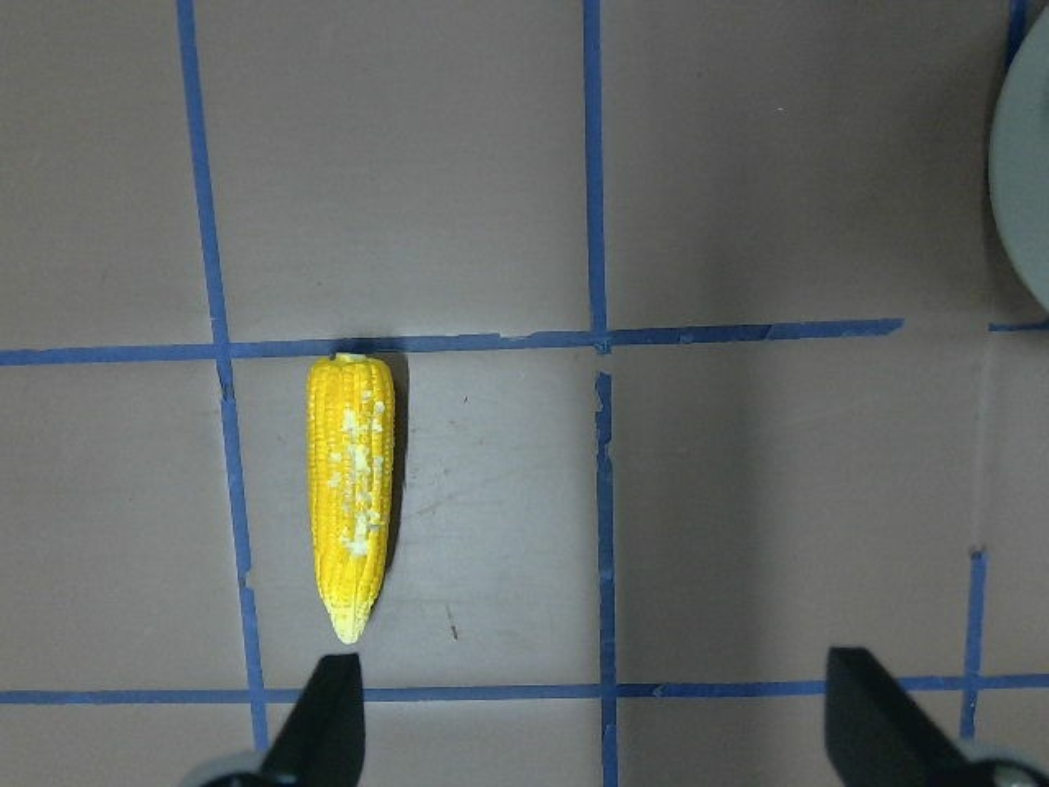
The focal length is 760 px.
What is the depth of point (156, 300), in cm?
47.9
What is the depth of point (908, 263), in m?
0.460
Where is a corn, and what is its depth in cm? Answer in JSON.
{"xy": [351, 386], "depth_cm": 44.4}
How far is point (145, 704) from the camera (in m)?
0.528
